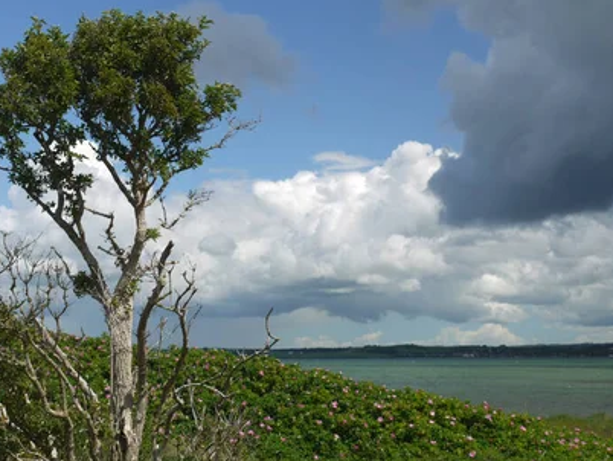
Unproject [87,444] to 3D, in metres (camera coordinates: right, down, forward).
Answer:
(-2.88, 2.82, 9.75)

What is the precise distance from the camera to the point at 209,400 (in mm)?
16080

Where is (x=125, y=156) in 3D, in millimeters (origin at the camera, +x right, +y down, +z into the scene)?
(-2503, -1023, 10329)

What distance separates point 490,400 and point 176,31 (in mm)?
32666

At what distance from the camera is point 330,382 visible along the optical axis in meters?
17.2

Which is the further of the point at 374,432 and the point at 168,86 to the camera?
the point at 374,432

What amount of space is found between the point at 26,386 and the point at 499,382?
58.4 metres

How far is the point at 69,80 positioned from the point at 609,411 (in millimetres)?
33282

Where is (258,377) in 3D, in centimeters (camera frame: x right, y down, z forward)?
(-113, 346, 1737)

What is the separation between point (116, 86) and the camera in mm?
9885

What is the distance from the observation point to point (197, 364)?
59.3 feet

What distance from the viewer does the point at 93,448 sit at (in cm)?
869

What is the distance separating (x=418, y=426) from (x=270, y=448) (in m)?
3.18

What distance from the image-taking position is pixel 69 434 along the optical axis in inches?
335

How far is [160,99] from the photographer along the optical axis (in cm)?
1009

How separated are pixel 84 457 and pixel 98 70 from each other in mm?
5228

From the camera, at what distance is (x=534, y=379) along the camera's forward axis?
72005mm

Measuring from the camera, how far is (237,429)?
8.22 m

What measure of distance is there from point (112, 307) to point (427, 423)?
806 cm

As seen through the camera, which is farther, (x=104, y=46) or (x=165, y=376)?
(x=165, y=376)

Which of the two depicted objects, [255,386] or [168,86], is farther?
[255,386]
